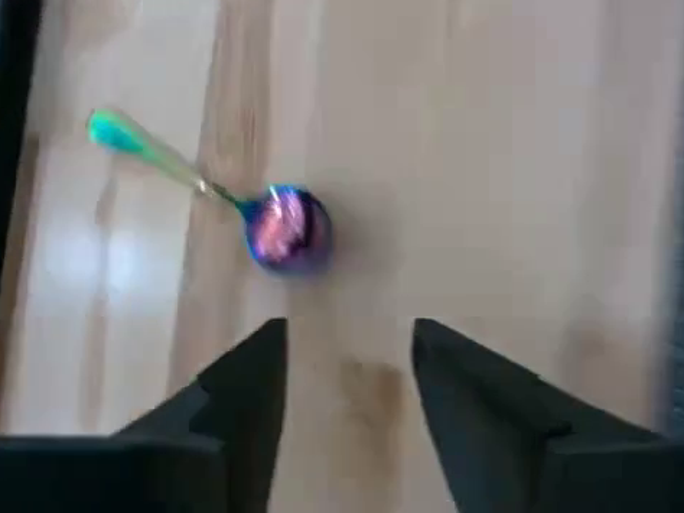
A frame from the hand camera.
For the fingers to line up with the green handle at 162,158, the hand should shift 7.2 cm left.
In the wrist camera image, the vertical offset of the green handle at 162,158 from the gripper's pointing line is 2.7 cm up.
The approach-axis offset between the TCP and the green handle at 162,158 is 10.2 cm.
